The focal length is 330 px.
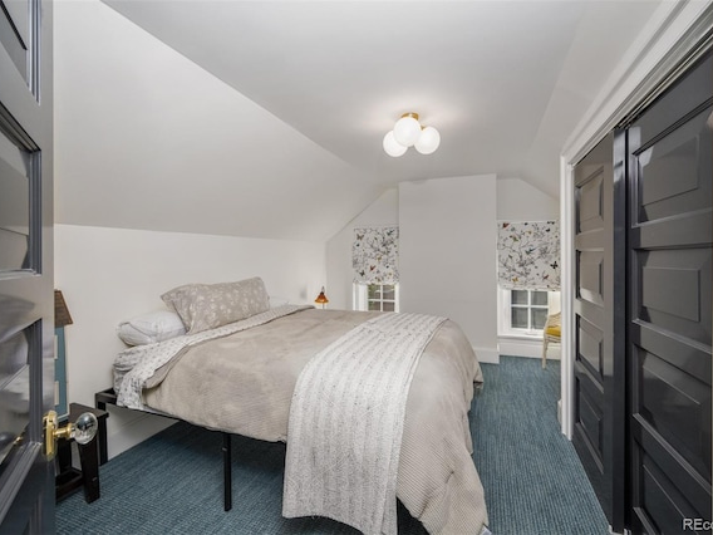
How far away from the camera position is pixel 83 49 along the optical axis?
1.42m

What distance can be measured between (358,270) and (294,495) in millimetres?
3698

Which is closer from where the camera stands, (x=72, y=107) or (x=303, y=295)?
(x=72, y=107)

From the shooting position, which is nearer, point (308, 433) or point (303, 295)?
point (308, 433)

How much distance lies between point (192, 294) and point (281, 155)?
4.38 ft

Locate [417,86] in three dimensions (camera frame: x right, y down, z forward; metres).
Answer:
(0.37, -1.08, 1.97)

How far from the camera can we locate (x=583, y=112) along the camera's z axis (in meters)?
1.94

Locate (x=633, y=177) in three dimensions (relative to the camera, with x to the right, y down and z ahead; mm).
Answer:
(1199, -389, 1413)

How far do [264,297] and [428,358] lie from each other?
1881 mm

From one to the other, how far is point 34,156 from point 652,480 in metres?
2.21

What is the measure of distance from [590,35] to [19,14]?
1.90 meters

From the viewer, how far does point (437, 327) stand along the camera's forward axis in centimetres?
259

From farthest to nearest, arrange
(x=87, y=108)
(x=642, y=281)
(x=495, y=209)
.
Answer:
1. (x=495, y=209)
2. (x=87, y=108)
3. (x=642, y=281)

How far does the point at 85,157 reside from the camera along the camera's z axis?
6.05 feet

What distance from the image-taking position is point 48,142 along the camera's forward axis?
72 centimetres

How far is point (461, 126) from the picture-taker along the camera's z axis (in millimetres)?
2620

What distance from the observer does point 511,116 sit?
7.91ft

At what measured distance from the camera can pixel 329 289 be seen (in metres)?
5.20

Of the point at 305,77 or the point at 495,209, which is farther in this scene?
the point at 495,209

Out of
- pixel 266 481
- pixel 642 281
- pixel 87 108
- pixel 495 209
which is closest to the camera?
pixel 642 281

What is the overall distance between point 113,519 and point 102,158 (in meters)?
1.91

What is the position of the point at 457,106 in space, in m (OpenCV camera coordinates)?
(0.70, -1.11, 2.26)

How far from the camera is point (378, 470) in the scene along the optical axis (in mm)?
1359
